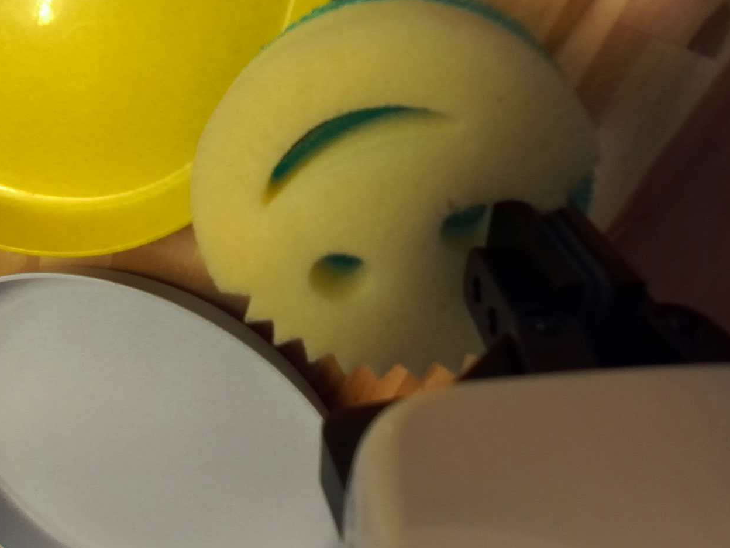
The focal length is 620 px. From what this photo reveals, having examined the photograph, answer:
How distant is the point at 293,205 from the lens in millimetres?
148

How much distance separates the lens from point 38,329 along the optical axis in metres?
0.293

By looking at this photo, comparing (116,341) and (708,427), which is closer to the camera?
(708,427)

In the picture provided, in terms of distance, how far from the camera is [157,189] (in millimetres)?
239

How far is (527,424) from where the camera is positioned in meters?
0.076

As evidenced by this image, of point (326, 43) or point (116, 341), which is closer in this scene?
point (326, 43)

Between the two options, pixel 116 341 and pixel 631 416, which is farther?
pixel 116 341

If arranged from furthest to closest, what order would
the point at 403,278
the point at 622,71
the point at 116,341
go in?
the point at 116,341
the point at 622,71
the point at 403,278

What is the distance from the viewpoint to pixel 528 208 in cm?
14.9

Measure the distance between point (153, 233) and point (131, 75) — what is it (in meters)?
0.059

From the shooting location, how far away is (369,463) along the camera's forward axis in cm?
7.5

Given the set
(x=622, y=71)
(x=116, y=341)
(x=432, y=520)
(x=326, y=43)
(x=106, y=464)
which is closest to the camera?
(x=432, y=520)

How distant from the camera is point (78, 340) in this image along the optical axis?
0.293 metres

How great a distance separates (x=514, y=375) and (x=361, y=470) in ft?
0.143

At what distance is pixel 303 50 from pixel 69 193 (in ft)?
0.538

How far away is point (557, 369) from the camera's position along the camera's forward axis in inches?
4.12

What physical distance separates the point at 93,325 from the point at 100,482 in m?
0.116

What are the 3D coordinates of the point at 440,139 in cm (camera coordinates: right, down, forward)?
(1.6, -3.0, 14.0)

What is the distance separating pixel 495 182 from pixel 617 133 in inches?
3.48

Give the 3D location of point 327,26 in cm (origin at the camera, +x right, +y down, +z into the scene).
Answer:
(-0.8, -5.2, 12.8)

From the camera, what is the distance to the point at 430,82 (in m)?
0.133

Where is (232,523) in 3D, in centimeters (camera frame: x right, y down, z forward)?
(-7.5, 14.1, 34.8)

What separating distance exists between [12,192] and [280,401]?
0.154 m
